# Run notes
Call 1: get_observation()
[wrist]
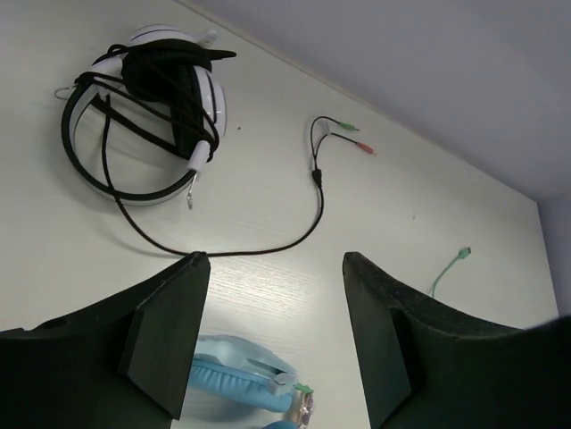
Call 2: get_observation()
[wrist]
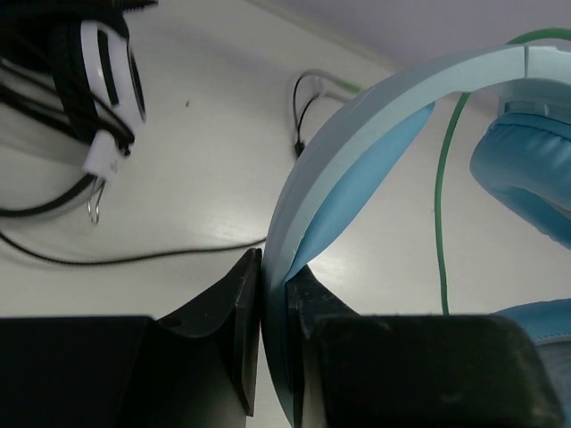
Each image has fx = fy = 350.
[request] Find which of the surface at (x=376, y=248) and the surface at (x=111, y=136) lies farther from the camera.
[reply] The surface at (x=376, y=248).
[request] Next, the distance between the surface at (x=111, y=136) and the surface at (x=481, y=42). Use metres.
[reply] 0.460 metres.
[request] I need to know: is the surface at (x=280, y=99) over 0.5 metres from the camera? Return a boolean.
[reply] False
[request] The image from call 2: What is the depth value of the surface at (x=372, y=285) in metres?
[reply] 0.416 metres.
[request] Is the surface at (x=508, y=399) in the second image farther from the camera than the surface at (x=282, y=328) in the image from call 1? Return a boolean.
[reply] False
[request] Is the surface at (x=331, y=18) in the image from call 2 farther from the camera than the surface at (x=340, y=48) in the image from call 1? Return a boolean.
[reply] False
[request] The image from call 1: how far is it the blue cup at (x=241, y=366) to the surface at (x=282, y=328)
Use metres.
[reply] 0.128 metres.
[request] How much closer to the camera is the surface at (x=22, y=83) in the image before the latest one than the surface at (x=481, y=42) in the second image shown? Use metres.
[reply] 0.084 metres.
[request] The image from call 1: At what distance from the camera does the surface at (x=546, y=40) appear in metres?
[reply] 0.513 metres.
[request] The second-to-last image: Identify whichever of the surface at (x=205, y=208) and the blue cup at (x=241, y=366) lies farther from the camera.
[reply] The surface at (x=205, y=208).
